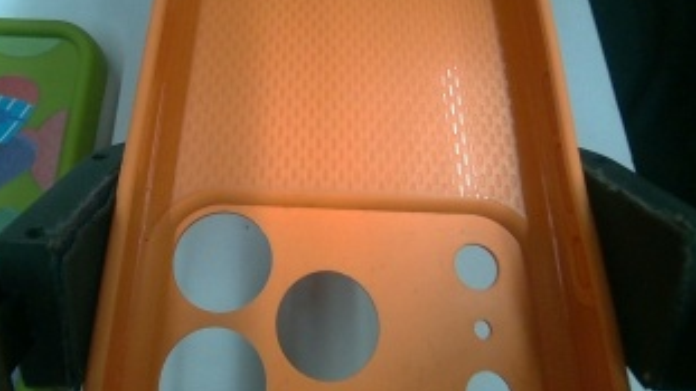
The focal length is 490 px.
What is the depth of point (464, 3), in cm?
9.6
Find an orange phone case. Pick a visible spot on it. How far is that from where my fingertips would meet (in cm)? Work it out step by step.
Where the fingertips would meet: pixel (339, 168), depth ≈ 11.4 cm
Orange phone case: pixel (350, 79), depth ≈ 9.0 cm
Ahead = object depth − fingertip depth = 9.0 − 11.4 = -2.4 cm
Right of the fingertips ≈ 0.0 cm
Down from the fingertips ≈ -1.8 cm
Straight-line distance = √(ahead² + right² + down²) = √((-2.4)² + 0.0² + (-1.8)²) = 3.0 cm
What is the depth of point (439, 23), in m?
0.095
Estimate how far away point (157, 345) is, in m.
0.073
